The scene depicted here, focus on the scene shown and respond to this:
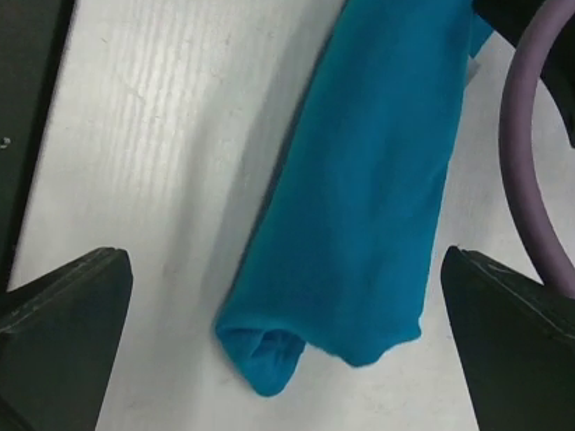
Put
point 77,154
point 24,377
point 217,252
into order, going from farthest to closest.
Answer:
point 217,252 > point 77,154 > point 24,377

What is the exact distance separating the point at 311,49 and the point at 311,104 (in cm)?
3.2

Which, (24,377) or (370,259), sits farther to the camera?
(370,259)

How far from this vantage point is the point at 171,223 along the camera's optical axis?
8.75 inches

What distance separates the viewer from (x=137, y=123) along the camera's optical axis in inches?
8.28

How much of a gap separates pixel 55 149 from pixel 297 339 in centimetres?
12.1

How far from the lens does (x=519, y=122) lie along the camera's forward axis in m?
0.134

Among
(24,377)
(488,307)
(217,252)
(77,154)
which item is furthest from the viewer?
(217,252)

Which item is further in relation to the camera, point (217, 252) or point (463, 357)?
point (217, 252)

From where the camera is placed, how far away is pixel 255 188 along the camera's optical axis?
23.6 centimetres

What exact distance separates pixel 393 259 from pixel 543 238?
7.8 cm

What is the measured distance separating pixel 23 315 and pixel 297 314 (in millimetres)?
119

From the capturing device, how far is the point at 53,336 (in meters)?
0.104

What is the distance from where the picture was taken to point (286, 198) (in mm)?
215

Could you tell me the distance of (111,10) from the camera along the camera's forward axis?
0.200 meters

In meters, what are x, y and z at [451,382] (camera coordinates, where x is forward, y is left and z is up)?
(0.304, -0.089, -0.090)

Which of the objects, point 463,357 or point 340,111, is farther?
point 340,111

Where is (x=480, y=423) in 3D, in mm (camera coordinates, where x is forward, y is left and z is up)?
(126, -43, -46)

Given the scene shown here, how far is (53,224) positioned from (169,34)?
85 mm

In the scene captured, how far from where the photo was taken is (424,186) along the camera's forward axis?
0.214 metres

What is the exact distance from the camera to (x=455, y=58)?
221 mm

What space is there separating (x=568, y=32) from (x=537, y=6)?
1.8 centimetres

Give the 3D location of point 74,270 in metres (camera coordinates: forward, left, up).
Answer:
(0.120, 0.046, -0.012)
